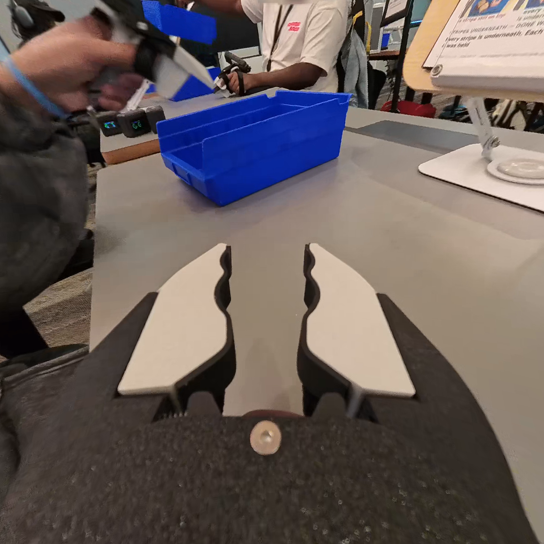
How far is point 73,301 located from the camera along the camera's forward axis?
4.413ft

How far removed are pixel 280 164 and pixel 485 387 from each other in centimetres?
37.4

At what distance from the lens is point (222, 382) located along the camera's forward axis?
0.07 metres

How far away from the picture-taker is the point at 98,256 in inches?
13.06

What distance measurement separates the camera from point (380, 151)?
0.48 meters

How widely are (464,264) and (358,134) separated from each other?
45.2cm

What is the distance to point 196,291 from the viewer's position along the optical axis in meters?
0.09

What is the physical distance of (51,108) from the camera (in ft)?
0.93

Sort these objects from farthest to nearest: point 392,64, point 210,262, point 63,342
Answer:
point 392,64 → point 63,342 → point 210,262

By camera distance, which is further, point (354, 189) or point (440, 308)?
point (354, 189)

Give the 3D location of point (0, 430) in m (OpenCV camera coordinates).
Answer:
(-0.248, 0.143, 0.229)

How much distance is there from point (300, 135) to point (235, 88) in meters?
0.92

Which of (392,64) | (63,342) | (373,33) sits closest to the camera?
(63,342)

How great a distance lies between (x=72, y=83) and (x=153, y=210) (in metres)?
0.18

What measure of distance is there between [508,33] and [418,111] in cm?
246.7

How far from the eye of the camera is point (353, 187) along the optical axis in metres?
0.39

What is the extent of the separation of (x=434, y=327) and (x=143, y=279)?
292 millimetres

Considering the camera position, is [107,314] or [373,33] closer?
[107,314]

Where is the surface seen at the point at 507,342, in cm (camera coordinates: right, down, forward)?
(17.1, 5.1, 18.5)

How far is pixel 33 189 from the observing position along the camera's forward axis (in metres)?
0.29

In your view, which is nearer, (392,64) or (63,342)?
(63,342)

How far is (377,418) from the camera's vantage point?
0.06 meters

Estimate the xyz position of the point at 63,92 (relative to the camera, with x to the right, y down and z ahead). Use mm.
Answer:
(-243, -210, 282)
